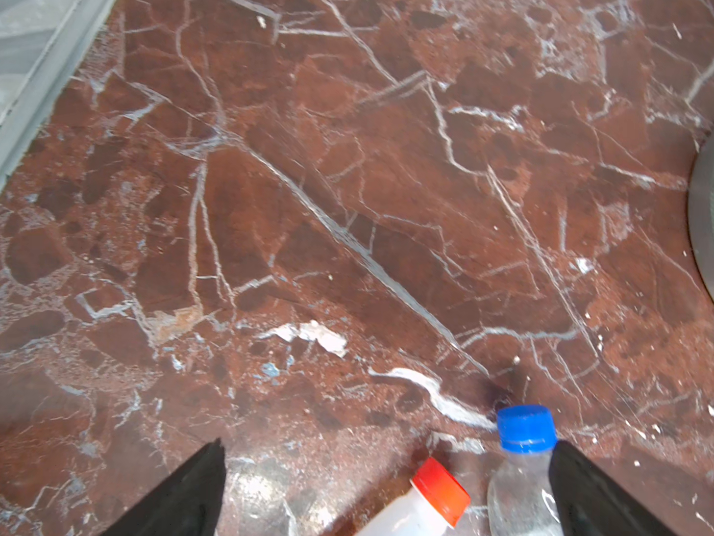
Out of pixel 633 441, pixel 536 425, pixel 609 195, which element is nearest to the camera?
pixel 536 425

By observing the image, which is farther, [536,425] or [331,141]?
[331,141]

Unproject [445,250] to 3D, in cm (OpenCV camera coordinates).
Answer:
(6.1, -1.1, 22.0)

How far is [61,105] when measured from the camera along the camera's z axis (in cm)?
24.0

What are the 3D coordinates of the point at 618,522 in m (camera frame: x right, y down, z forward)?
(0.053, 0.048, 0.061)

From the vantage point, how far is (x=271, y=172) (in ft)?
0.756

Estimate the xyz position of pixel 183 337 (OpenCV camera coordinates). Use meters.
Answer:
(-0.106, 0.041, 0.214)

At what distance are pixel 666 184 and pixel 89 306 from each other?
0.400m

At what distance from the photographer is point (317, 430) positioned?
0.203 meters

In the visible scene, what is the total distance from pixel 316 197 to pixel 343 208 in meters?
0.019

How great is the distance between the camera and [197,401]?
0.681ft

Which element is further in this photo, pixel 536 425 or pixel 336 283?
pixel 336 283

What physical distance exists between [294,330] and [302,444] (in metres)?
0.064

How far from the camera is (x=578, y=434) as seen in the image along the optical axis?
0.199 metres

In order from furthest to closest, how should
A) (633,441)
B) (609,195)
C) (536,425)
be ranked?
(609,195) > (633,441) > (536,425)

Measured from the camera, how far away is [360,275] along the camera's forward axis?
21.8cm

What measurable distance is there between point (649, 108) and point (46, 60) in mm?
483

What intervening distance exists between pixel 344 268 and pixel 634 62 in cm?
27.0

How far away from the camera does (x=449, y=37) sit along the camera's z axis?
0.245 metres

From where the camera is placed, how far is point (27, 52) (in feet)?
0.959

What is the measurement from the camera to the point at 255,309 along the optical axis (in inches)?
8.50

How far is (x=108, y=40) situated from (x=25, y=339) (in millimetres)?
192
